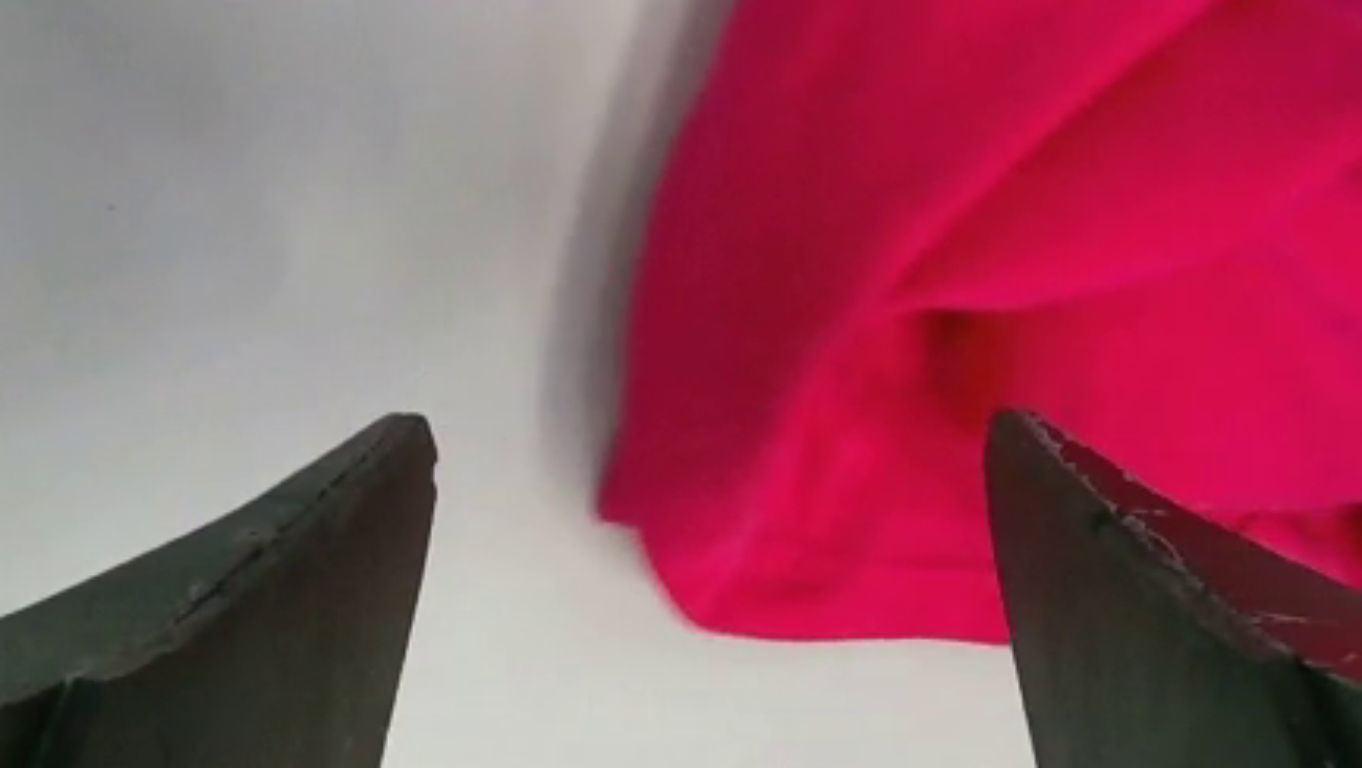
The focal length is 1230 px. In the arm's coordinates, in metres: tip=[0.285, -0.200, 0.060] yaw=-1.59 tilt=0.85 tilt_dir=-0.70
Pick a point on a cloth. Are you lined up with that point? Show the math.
Cloth: pixel (1108, 114)
Where the gripper would land if lowered straight down: (504, 339)
Offset right in the image ≈ 0.089 m
Offset up in the image ≈ 0.032 m
Image right, in the arm's axes = (cos(yaw), sin(yaw)) = (cos(-1.59), sin(-1.59)) = (-0.019, -1.000)
Image up, in the arm's axes = (-sin(yaw), cos(yaw)) = (1.000, -0.019)
Move = offset right × image right + offset up × image up = 0.089 × (-0.019, -1.000) + 0.032 × (1.000, -0.019) = (0.030, -0.090) m
Goal = tip + move = (0.285, -0.200) + (0.030, -0.090) = (0.315, -0.290) m
Length of the move = √(0.030² + (-0.090)²) = 0.095 m
Lined up (within 0.02 m)? 0.095 ≥ 0.02, so no
